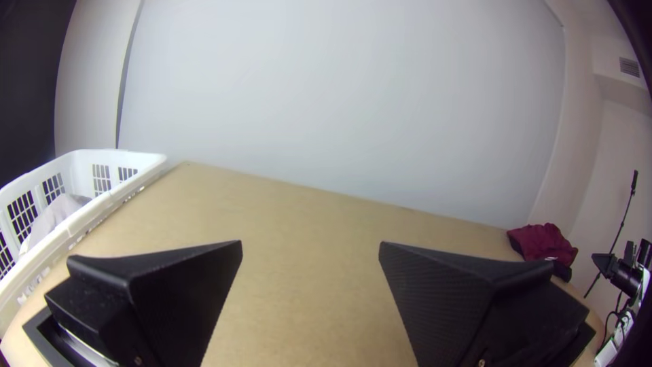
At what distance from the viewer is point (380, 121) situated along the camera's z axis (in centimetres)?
62.5

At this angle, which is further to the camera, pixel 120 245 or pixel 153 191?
pixel 153 191

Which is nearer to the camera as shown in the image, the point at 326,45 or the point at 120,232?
the point at 120,232

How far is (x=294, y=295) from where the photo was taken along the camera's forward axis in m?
0.246

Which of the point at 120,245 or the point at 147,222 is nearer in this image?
the point at 120,245

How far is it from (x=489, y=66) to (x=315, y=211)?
76.8 cm

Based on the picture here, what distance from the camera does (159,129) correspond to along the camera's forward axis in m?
0.612

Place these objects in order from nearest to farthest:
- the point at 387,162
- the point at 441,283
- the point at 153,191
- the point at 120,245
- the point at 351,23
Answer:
the point at 441,283 < the point at 120,245 < the point at 153,191 < the point at 351,23 < the point at 387,162

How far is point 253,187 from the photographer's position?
19.39 inches

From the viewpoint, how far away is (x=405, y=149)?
65.5 centimetres

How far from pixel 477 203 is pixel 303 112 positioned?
72.5 centimetres

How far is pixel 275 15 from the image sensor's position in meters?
0.512

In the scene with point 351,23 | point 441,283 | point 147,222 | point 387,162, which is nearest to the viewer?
point 441,283

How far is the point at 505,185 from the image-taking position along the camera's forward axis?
28.21 inches

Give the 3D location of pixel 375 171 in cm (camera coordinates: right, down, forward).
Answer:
(19.8, -4.9, 67.8)

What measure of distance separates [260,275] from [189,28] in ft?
2.269

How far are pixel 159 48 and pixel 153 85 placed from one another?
4.76 inches

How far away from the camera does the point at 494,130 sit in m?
0.633

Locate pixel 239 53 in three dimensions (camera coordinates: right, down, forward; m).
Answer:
(-0.193, -0.370, 0.549)

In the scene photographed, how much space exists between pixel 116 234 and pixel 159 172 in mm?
212

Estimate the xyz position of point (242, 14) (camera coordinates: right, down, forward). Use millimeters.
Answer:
(-187, -486, 506)

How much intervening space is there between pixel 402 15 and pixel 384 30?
0.085 meters

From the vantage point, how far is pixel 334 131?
63.3 centimetres
